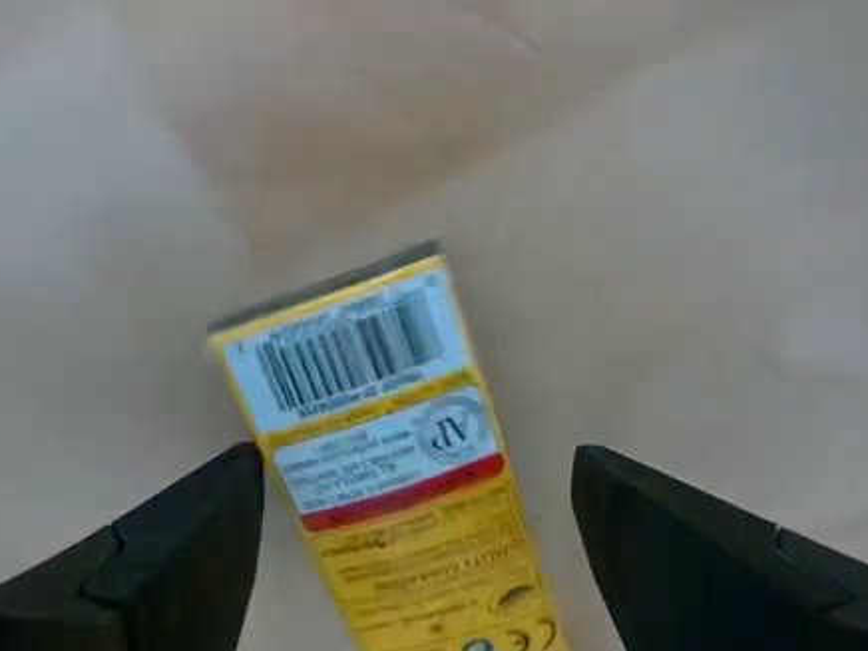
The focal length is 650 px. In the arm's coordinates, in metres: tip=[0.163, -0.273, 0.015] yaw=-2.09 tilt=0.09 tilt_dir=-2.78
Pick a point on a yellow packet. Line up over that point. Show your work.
Yellow packet: pixel (381, 458)
Going straight down, the gripper lands at: (414, 475)
Offset right in the image ≈ -0.006 m
Offset up in the image ≈ 0.009 m
Image right, in the arm's axes = (cos(yaw), sin(yaw)) = (cos(-2.09), sin(-2.09)) = (-0.496, -0.868)
Image up, in the arm's axes = (-sin(yaw), cos(yaw)) = (0.868, -0.496)
Move = offset right × image right + offset up × image up = -0.006 × (-0.496, -0.868) + 0.009 × (0.868, -0.496) = (0.011, 0.001) m
New position = tip + move = (0.163, -0.273) + (0.011, 0.001) = (0.174, -0.272) m
Distance to move = √(0.011² + 0.001²) = 0.011 m
Lined up before moving (within 0.02 m)? 0.011 < 0.02, so yes
